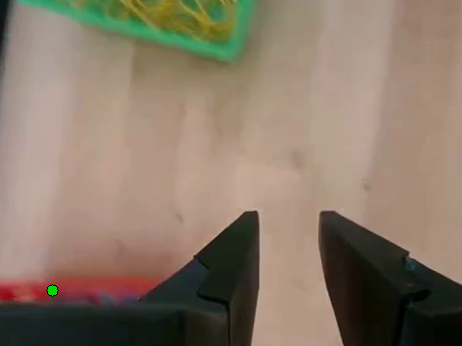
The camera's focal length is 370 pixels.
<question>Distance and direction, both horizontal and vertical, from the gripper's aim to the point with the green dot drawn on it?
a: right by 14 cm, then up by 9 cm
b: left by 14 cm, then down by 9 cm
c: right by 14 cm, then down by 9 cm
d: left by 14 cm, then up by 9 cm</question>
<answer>b</answer>
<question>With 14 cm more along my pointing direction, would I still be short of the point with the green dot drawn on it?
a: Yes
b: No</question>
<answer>b</answer>
